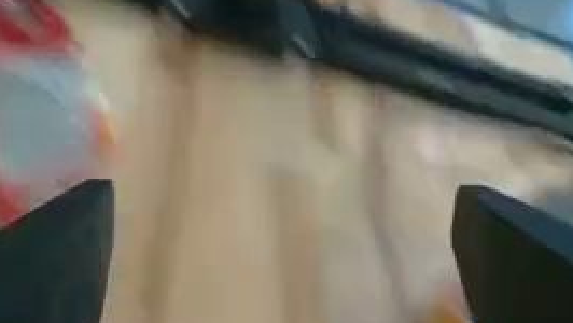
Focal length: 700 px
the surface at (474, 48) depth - 728 mm.
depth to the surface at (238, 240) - 428 mm.
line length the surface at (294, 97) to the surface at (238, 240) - 158 mm.
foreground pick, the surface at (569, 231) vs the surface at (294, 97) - The surface at (569, 231).
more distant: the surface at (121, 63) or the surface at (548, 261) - The surface at (121, 63).
